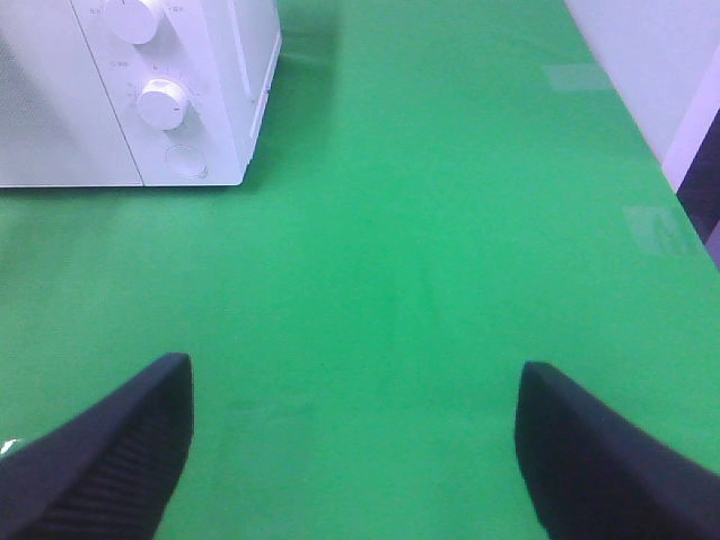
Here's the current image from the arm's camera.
Question: depth of pixel (642, 179)
Tell me briefly.
Answer: It's roughly 527 mm from the lens.

Question: please estimate depth for pixel (306, 116)
Tell me briefly.
Answer: 605 mm or so.

Question: Pixel (184, 250) is how far from the camera? Tell me briefly.
Answer: Pixel (184, 250) sits about 484 mm away.

Question: Of the two, pixel (482, 63) and pixel (713, 50), which one is farther back? Tell me briefly.
Answer: Farther: pixel (482, 63)

